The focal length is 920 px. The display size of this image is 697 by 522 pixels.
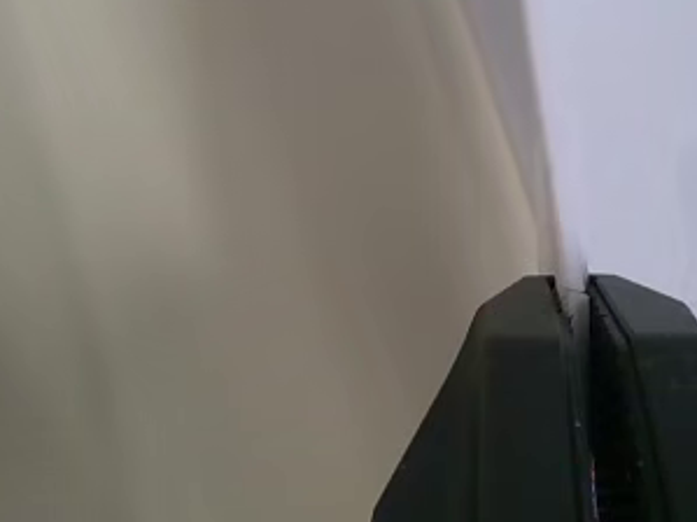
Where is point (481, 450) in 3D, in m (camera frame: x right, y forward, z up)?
(0.010, 0.067, -0.014)

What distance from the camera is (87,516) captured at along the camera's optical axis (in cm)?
13.1

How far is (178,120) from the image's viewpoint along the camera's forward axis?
0.552 ft

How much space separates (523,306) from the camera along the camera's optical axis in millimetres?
85

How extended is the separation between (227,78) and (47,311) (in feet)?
0.203

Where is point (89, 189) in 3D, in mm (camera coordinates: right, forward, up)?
(-40, 151, 11)

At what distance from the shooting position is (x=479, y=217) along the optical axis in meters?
0.219

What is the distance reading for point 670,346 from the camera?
0.242 ft

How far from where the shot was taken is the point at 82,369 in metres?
0.139

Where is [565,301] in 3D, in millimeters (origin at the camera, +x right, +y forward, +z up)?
(21, 88, -4)

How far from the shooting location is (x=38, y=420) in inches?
5.20

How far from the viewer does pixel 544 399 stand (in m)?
0.070

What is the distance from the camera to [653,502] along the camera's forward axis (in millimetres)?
62

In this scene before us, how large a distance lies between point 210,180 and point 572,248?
88 mm

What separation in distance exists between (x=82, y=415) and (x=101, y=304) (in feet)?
0.057

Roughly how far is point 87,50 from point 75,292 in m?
0.044
